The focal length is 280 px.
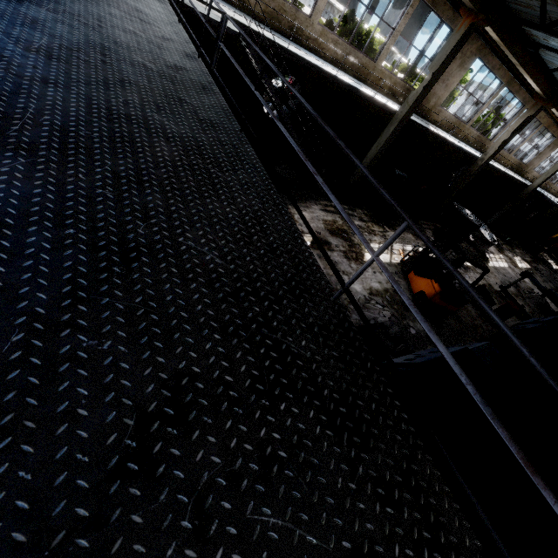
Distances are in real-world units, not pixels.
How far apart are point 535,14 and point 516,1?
1058 millimetres

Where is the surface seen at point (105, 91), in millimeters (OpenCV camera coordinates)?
(-1370, -1488, 2209)

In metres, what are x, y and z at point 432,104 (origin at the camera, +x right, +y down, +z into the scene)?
(9.01, -10.30, 16.44)

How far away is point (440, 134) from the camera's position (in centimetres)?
1532

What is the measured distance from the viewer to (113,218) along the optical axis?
1.43m

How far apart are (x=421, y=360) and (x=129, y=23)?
710 centimetres

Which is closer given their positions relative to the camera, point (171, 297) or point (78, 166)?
point (171, 297)

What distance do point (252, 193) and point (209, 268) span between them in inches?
37.2

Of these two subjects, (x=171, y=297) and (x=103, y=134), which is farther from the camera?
(x=103, y=134)

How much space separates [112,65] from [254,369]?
3.04 metres

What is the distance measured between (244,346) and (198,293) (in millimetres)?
346

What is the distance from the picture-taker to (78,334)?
3.33 ft

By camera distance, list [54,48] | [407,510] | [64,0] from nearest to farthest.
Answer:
[407,510] → [54,48] → [64,0]

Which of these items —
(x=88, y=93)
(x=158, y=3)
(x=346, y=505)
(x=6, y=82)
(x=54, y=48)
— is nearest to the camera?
(x=346, y=505)

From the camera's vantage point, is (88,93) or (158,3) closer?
(88,93)

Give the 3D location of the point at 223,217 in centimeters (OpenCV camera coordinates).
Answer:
(-37, -41, 184)

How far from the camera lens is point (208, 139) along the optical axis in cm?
246

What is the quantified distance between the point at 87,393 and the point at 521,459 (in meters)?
1.56

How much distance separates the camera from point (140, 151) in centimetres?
190

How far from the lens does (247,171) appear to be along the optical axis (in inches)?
94.9

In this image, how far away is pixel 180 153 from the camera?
82.9 inches

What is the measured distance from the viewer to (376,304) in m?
8.95

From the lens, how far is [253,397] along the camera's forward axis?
1155 mm
